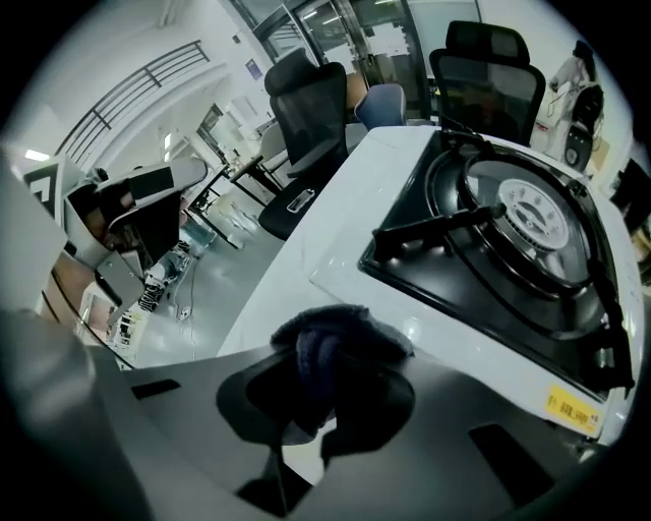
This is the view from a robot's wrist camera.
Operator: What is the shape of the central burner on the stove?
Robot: The central burner is round.
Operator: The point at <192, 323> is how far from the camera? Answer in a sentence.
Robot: The point at <192, 323> sits about 149.1 centimeters away.
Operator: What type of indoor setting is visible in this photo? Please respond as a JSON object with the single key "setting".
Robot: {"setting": "office or workshop space"}
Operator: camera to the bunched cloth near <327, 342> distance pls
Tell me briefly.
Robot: 9.1 centimeters, roughly.
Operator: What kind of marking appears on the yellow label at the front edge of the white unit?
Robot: Dark printed text
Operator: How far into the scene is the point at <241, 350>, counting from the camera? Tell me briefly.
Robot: Depth: 18.7 centimeters.
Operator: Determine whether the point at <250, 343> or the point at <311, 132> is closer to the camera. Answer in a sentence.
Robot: The point at <250, 343> is closest.
